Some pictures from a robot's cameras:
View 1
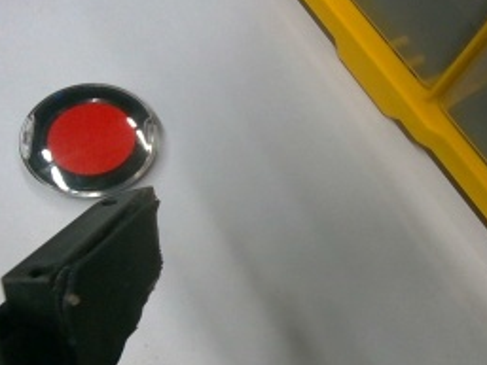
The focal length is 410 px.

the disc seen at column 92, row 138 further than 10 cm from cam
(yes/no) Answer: yes
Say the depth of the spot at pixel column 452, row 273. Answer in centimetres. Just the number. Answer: 20.4
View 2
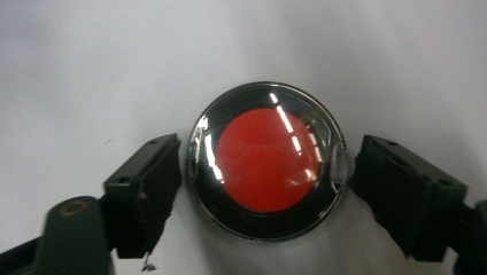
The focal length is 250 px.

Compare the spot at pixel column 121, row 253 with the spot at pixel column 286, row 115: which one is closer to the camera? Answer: spot at pixel column 121, row 253
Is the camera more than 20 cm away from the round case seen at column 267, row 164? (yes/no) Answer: no
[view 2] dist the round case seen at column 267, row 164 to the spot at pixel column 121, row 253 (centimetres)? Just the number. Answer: 5.6
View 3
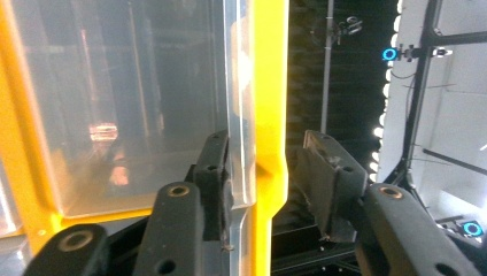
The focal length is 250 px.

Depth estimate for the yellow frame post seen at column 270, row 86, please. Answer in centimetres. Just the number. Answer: 9.5
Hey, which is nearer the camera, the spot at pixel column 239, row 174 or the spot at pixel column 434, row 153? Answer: spot at pixel column 239, row 174
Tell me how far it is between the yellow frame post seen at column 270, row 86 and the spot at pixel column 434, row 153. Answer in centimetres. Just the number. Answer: 376.8
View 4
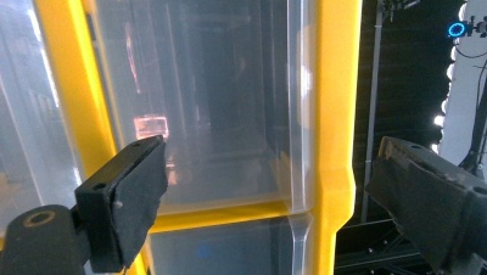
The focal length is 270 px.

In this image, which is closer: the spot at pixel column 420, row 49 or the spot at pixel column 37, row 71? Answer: spot at pixel column 37, row 71
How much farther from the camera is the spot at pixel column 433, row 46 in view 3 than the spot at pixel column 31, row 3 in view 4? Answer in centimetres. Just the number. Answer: 112.2
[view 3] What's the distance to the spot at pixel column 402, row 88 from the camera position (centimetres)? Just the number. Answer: 248.6
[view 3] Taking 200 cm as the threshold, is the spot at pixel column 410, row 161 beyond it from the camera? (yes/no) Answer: no
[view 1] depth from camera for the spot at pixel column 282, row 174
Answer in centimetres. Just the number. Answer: 21.8
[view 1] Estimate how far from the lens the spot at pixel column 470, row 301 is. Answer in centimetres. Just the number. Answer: 19.8
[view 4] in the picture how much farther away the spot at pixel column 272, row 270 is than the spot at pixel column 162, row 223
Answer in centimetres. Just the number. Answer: 2.5
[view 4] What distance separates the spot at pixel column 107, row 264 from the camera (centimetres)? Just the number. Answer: 6.4
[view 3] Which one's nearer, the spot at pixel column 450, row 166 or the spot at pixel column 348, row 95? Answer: spot at pixel column 348, row 95
